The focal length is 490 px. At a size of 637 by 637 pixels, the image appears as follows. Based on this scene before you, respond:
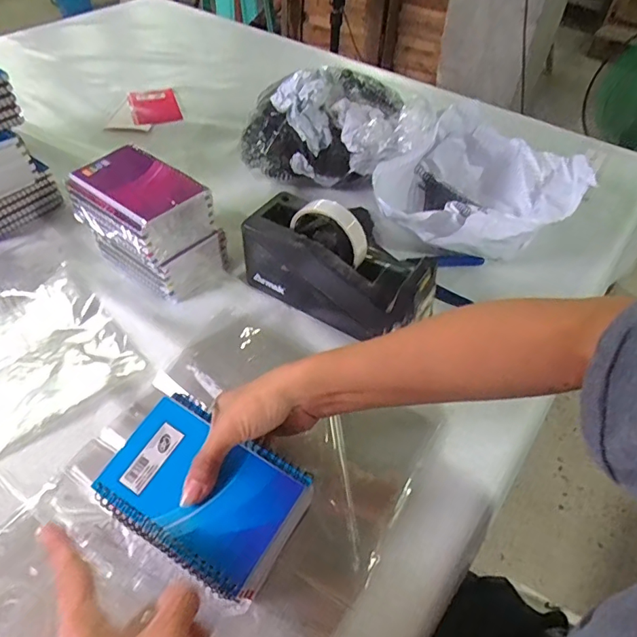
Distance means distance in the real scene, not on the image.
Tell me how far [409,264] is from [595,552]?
0.976 m

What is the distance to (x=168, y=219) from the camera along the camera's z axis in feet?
1.584

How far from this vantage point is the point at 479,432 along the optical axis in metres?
0.441

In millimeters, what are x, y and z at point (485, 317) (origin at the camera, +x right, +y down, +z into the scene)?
(110, -1, 322)

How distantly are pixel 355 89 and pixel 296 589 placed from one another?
56.9 cm

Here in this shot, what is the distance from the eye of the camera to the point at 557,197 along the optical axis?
24.39 inches

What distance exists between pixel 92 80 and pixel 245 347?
0.800m

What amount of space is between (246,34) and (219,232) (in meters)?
0.684

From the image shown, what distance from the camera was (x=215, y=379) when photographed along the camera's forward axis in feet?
1.571

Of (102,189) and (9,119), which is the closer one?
(102,189)

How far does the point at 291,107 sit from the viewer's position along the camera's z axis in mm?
602

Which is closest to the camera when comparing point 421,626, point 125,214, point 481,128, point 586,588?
point 421,626

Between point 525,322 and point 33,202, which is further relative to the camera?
point 33,202

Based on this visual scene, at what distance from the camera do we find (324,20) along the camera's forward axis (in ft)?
6.834

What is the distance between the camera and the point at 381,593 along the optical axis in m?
0.354

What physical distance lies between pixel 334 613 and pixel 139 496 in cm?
16.1

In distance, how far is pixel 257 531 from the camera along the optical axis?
33.0 cm

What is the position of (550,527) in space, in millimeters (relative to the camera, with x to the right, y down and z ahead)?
(567, 511, 1194)

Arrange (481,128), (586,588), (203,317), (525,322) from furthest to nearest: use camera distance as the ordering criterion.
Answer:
(586,588)
(481,128)
(203,317)
(525,322)

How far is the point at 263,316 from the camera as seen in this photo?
530 mm

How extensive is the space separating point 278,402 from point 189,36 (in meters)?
0.976

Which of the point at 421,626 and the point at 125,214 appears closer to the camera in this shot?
the point at 421,626

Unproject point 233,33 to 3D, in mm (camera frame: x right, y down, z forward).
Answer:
(-178, -597, 1022)
